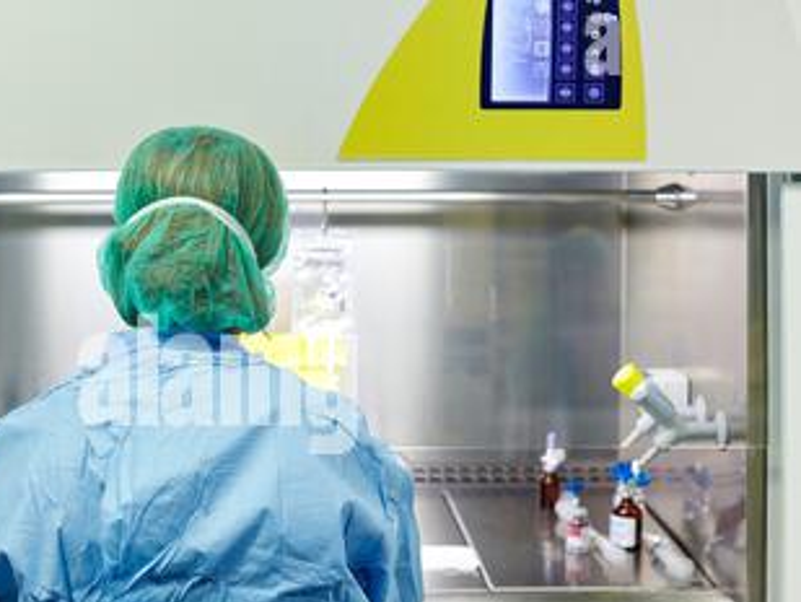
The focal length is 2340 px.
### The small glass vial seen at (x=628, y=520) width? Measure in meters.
around 0.04 metres

